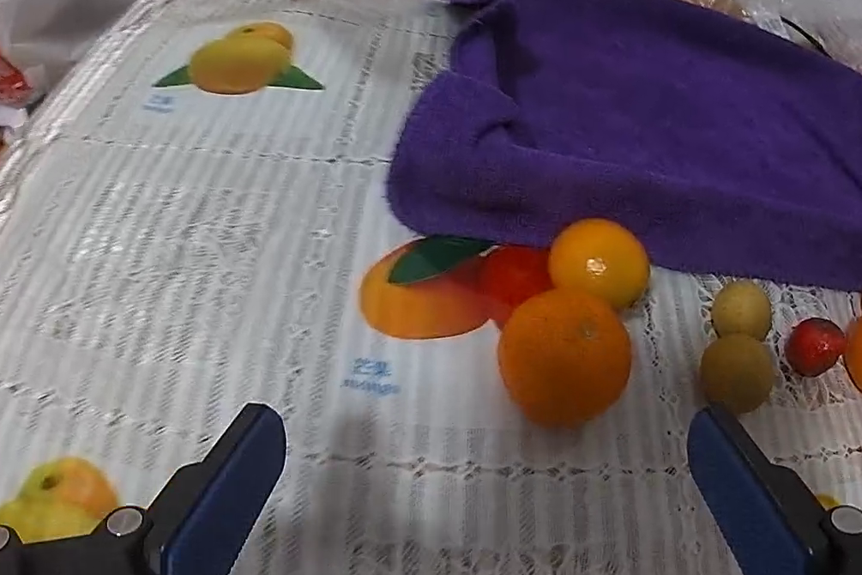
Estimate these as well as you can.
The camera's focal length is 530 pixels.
Query: Judging by the image, how wide do you think the orange at (561, 348) is in centimeters? No need to be exact.
Result: Roughly 4cm.
Query: Of the orange at (561, 348) and the purple towel at (584, 96), which one is farther from the camera?
Result: The purple towel is more distant.
